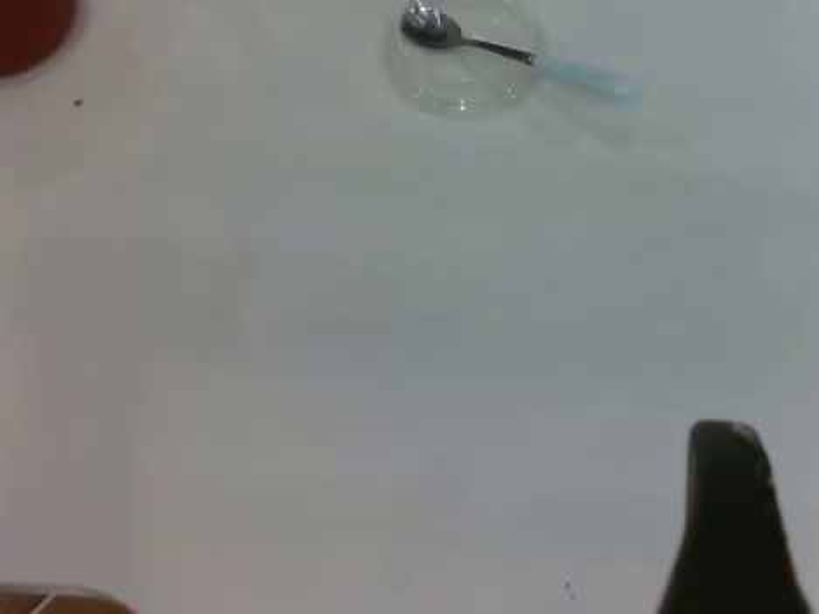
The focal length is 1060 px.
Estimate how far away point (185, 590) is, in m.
0.435
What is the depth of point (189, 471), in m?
0.458
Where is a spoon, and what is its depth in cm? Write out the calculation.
Pixel: (425, 25)
Endpoints: (403, 18), (622, 98)
Apparent size = √((622 - 403)² + (98 - 18)²) = 233 px
Actual size ≈ 12.8 cm
Distance = focal length · actual size / apparent size = 1060 · 12.8 / 233 = 58.2 cm
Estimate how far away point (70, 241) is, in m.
0.512
